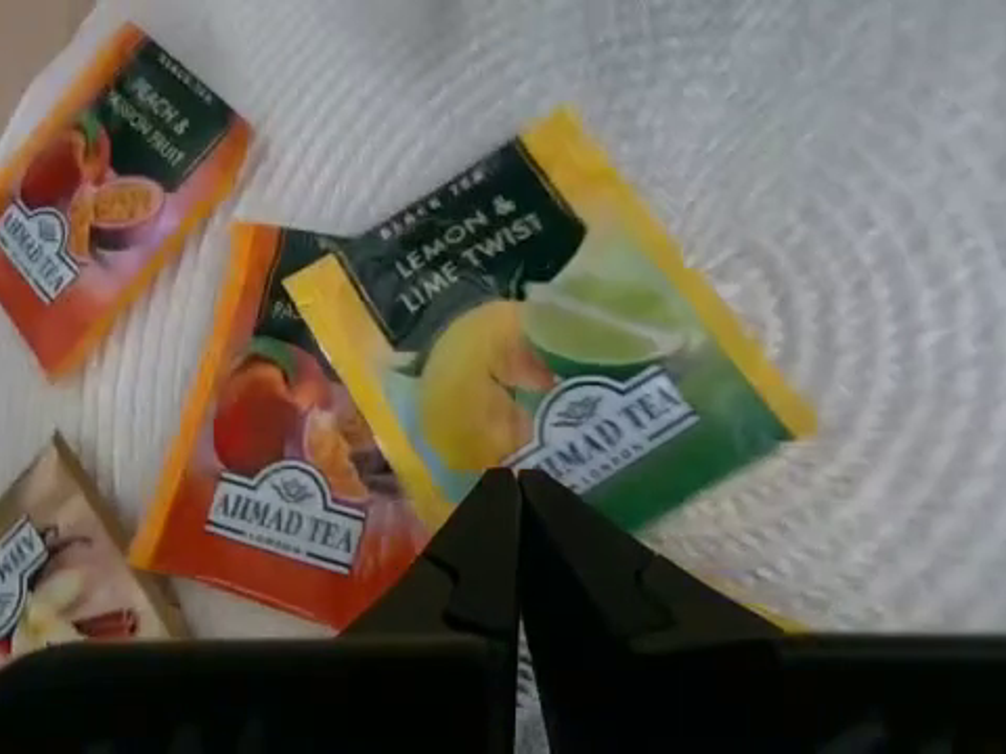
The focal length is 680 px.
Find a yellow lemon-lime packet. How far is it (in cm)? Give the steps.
Location: (535, 346)
Opposite edges: (444, 185), (651, 518)
Size in pixels = √((651 - 444)² + (518 - 185)²) = 392 px
True size ≈ 7.5 cm
Depth = focal length × true size / size in pixels = 680 × 7.5 / 392 = 13.0 cm
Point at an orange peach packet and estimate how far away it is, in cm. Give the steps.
Location: (68, 231)
Opposite edges: (3, 306), (199, 80)
Size in pixels = √((199 - 3)² + (306 - 80)²) = 299 px
True size ≈ 7.4 cm
Depth = focal length × true size / size in pixels = 680 × 7.4 / 299 = 16.8 cm
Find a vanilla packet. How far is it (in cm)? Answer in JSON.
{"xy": [32, 587], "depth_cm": 14.2}
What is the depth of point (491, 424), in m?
0.118
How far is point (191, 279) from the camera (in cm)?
15.2
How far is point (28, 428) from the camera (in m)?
0.156
